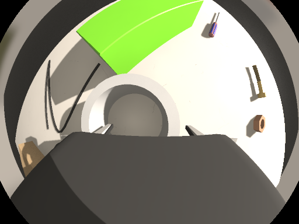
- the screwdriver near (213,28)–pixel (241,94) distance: 13.7 cm.
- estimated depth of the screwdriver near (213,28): 12.2 cm.
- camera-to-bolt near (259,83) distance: 11.6 cm.
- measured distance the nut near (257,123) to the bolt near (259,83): 8.4 cm.
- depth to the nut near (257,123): 11.8 cm.
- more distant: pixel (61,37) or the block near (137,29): Pixel (61,37).
